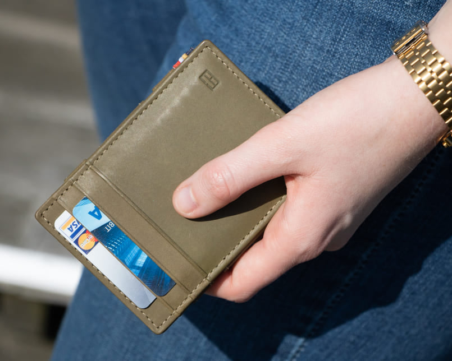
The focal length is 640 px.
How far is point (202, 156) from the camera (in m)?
0.261
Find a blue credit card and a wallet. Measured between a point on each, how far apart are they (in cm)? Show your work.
Blue credit card: pixel (123, 247), depth ≈ 26.2 cm
Wallet: pixel (150, 184), depth ≈ 26.1 cm
Difference across the image ≈ 2.8 cm
Depth difference = 26.2 - 26.1 = 0.1 cm
Distance = √(difference across the image² + depth difference²) = √(2.8² + 0.1²) = 2.8 cm
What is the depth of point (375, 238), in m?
0.276
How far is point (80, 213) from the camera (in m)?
0.262
